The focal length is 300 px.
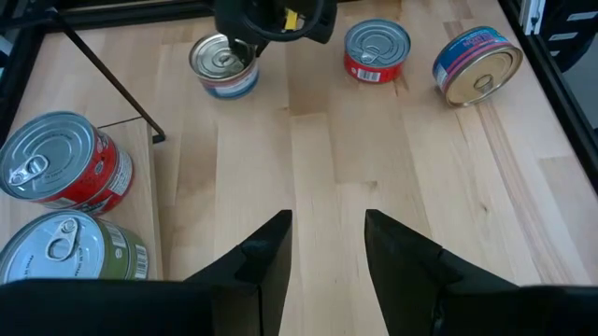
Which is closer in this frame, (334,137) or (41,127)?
(41,127)

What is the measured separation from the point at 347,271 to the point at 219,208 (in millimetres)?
156

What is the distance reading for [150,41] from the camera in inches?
17.92

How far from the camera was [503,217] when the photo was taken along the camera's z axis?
0.323 metres

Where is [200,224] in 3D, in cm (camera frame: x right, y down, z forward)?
(-11.3, 6.0, 33.7)

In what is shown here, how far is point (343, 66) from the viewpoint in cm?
41.9

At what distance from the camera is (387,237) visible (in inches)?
3.25

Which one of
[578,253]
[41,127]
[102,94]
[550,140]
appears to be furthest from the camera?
[102,94]

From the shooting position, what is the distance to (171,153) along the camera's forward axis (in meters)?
0.375

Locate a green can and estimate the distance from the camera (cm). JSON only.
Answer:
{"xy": [70, 246], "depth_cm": 22.7}

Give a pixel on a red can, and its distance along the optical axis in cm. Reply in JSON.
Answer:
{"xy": [65, 173], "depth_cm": 25.4}

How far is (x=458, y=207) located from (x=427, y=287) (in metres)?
0.305

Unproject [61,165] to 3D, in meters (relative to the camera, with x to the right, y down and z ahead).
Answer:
(-0.206, -0.004, 0.257)

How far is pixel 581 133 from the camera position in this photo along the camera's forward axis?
358mm

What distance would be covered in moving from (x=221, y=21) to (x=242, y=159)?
0.504 feet

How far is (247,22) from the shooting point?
0.266m

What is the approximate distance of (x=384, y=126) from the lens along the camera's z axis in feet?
1.234

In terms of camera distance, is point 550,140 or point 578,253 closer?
point 578,253

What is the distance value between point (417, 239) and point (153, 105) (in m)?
0.412
